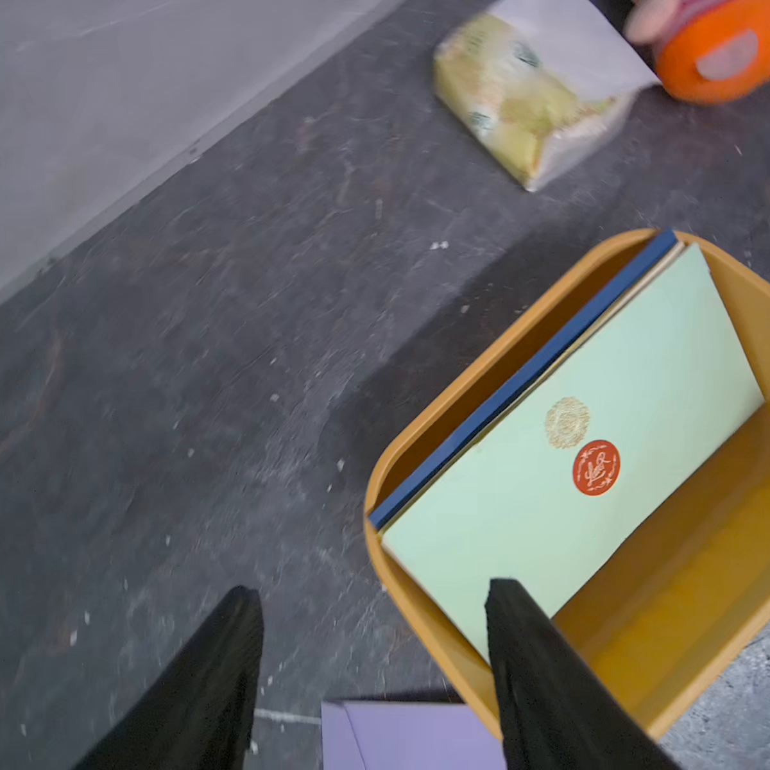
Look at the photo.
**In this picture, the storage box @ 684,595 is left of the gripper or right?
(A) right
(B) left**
A

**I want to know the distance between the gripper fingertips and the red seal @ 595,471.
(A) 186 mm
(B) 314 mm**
A

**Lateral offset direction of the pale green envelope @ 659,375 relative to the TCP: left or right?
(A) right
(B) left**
A

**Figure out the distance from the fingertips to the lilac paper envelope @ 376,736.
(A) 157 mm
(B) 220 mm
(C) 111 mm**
B

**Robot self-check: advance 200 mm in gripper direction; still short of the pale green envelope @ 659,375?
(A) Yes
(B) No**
B

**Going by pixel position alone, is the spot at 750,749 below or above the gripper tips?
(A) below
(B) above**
A

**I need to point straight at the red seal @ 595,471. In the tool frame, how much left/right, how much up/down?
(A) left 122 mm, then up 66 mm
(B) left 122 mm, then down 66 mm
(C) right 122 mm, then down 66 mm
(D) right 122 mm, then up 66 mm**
C

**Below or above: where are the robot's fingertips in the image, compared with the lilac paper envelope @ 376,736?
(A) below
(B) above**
B

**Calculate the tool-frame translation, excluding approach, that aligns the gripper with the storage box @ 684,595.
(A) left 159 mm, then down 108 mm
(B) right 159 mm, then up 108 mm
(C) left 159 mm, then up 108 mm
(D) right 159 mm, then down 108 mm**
D

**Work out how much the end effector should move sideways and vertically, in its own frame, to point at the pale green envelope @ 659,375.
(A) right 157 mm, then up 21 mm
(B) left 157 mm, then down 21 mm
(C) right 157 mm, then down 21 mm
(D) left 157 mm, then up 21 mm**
C

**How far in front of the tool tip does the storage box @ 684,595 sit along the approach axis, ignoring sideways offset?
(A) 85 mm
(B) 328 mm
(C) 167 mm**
A

